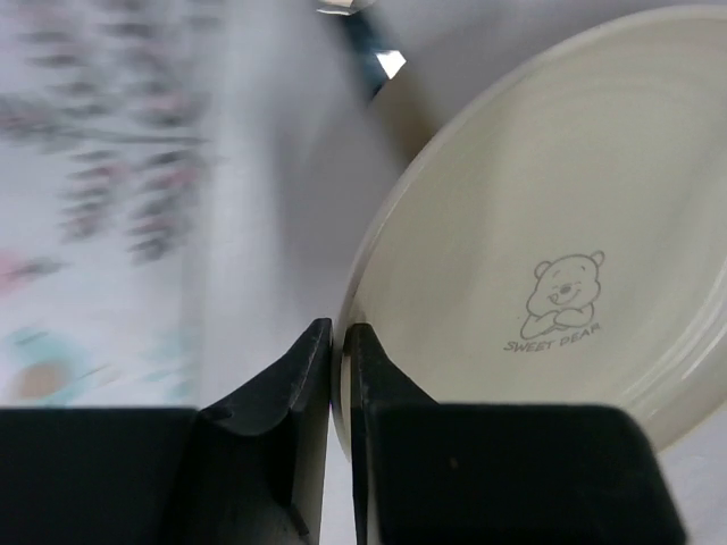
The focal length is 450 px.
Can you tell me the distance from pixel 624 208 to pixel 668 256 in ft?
0.109

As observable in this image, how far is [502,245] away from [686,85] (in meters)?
0.072

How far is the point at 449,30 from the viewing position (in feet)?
0.427

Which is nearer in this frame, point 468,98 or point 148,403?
point 468,98

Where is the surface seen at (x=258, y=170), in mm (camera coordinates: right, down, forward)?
(-32, -35, 143)

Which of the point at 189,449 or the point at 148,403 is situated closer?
the point at 189,449

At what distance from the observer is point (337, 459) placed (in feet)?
0.675

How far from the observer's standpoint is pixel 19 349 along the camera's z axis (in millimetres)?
162

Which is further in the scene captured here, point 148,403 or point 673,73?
point 148,403

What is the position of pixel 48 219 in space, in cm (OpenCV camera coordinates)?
(-9.9, -1.9, 14.1)

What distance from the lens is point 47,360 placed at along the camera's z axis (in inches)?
6.54

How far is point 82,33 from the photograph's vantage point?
0.387ft

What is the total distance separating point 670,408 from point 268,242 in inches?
7.60

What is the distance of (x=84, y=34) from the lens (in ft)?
0.387

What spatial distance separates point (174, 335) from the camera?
0.169 metres

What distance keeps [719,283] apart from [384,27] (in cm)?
16.1

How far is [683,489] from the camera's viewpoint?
0.099ft

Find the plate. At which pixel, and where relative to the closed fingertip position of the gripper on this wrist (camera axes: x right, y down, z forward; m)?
(545, 227), offset (0.070, -0.035, 0.003)
